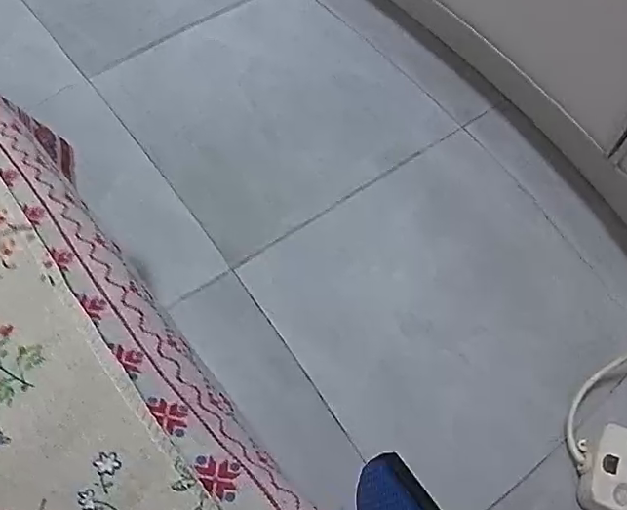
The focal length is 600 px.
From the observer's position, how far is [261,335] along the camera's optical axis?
507 millimetres

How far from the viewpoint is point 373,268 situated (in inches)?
21.37

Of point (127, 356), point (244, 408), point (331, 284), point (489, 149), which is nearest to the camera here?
point (127, 356)

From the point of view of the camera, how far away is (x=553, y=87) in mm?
533

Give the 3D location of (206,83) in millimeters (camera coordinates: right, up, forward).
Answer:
(-110, 188, 633)

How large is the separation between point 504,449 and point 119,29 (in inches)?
24.37

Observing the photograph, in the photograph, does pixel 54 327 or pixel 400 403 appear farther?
pixel 400 403

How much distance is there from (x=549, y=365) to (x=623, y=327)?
0.101 m

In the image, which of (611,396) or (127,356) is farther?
(611,396)

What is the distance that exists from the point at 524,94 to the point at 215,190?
338 millimetres

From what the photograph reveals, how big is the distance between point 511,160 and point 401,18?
22.9cm

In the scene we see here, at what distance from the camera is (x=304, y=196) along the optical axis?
1.875 feet

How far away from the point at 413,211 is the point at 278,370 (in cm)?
20.2

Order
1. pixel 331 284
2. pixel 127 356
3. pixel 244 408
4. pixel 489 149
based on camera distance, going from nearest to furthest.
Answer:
pixel 127 356, pixel 244 408, pixel 331 284, pixel 489 149

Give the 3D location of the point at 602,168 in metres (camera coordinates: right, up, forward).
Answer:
(0.291, 0.086, 0.540)

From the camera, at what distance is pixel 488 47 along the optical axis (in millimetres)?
575

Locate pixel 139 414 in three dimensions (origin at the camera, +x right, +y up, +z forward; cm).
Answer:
(-5.9, -5.6, 19.7)

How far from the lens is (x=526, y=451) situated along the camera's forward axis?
478 millimetres

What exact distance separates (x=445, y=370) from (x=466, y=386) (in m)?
0.024

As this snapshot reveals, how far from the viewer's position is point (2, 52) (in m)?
0.654

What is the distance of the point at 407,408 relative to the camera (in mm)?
488

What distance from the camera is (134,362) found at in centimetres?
21.1

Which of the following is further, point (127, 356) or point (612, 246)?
point (612, 246)
